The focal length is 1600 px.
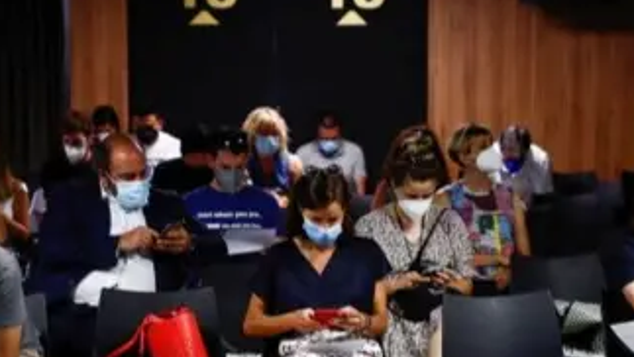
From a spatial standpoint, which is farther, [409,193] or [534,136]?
[534,136]

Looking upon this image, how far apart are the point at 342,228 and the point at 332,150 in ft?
18.6

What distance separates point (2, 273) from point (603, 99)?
8053 mm

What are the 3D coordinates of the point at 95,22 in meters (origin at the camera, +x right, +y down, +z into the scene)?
(-1.68, -1.18, 12.21)

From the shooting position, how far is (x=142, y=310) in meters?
5.65

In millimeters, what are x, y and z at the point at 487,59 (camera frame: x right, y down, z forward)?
(1312, -911, 12319)

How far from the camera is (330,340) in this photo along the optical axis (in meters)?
5.47

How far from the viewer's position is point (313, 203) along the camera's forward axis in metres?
5.52

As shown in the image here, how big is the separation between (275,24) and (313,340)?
23.3 ft

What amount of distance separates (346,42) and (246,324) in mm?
7012

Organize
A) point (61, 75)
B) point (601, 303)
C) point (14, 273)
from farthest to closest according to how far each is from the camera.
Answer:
point (61, 75) > point (601, 303) > point (14, 273)

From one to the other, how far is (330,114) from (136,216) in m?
5.32

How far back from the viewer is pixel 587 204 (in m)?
9.65

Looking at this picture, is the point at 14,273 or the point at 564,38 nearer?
the point at 14,273

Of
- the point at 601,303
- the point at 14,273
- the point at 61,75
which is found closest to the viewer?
the point at 14,273

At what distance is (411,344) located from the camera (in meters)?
5.97

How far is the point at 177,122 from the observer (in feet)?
40.5

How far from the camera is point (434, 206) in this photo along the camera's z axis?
6.15 meters

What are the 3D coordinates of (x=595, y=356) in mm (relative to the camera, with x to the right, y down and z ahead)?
(1115, 710, 6363)

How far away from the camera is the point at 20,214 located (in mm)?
7906

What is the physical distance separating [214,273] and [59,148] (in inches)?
210

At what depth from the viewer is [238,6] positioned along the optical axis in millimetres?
12333
